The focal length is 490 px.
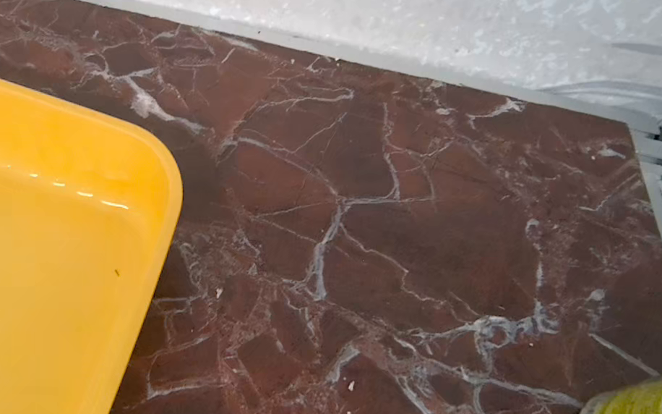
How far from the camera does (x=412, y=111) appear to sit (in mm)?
462

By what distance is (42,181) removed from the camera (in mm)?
324

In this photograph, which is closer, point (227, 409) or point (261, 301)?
point (227, 409)

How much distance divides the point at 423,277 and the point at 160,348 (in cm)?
19.5

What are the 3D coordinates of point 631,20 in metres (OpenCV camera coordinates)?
(0.252, -0.152, 0.487)

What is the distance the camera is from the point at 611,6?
0.476 metres

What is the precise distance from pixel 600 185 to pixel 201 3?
394 mm

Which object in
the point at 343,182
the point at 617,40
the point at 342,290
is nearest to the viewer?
the point at 342,290

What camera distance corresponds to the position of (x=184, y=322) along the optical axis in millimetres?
315

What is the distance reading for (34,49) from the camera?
15.07 inches

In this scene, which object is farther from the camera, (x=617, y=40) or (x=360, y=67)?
(x=617, y=40)

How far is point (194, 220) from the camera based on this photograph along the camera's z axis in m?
0.351

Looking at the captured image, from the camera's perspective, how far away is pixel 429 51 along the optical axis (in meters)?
0.516

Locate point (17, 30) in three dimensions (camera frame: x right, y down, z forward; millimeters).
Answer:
(-282, -148, 387)

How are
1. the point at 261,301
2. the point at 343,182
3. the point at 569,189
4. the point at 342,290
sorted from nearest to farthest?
the point at 261,301, the point at 342,290, the point at 343,182, the point at 569,189

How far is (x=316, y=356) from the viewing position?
331 mm

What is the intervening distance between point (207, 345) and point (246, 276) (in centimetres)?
5.3

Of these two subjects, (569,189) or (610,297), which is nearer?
(610,297)

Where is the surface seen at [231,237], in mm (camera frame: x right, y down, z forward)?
(-76, 21, 353)

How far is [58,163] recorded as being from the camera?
319 millimetres

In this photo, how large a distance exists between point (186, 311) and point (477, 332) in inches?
8.04

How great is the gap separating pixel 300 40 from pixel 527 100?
233 millimetres

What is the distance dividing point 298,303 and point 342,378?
5.3cm
